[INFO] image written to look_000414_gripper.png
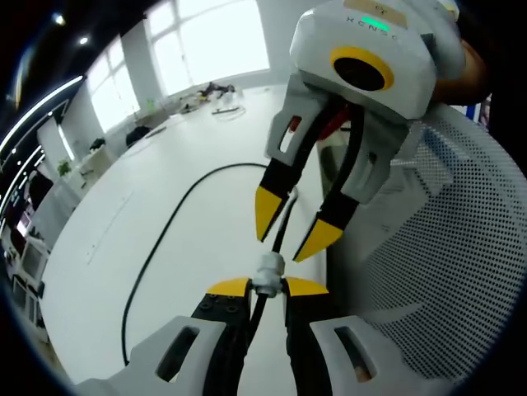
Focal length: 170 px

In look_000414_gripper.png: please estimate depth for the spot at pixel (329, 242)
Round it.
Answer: 4 inches.
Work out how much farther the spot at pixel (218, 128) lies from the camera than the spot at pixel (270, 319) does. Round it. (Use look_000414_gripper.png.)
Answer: 20 inches.
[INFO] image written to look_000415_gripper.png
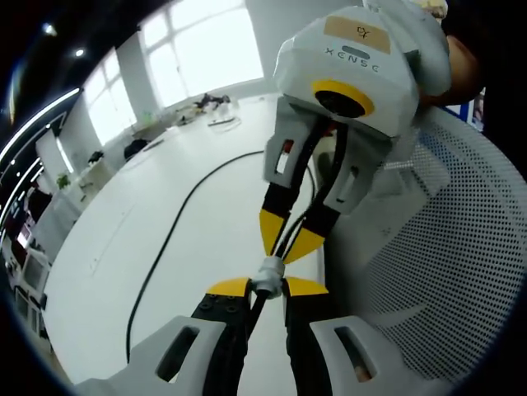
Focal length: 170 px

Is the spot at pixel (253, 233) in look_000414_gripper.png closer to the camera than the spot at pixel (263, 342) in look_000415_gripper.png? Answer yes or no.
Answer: No.
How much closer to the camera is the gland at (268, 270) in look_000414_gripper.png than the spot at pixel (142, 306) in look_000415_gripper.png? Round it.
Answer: 4 inches.
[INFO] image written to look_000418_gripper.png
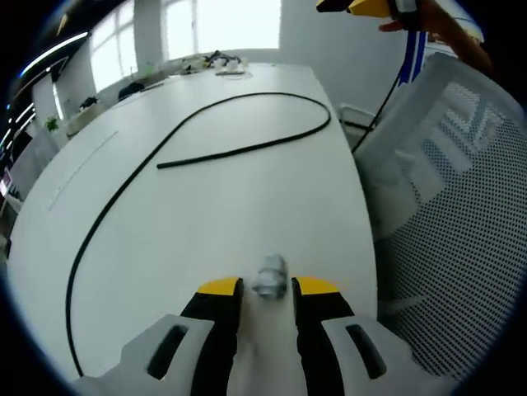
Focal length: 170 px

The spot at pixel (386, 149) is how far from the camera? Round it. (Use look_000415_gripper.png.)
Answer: 3 inches.
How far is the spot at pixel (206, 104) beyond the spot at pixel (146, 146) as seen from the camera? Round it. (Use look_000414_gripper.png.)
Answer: 18 inches.
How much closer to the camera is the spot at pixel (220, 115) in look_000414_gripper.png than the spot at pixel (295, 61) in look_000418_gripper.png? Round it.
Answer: 24 inches.
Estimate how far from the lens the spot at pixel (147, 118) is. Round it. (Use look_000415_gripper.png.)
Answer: 82 inches.
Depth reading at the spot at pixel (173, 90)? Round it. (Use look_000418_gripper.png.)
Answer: 23 inches.
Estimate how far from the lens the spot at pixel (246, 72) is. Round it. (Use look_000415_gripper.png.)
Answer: 68 inches.
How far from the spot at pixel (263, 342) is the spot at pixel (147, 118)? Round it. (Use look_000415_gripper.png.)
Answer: 121 inches.
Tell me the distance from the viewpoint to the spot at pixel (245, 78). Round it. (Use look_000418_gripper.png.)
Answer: 26 inches.
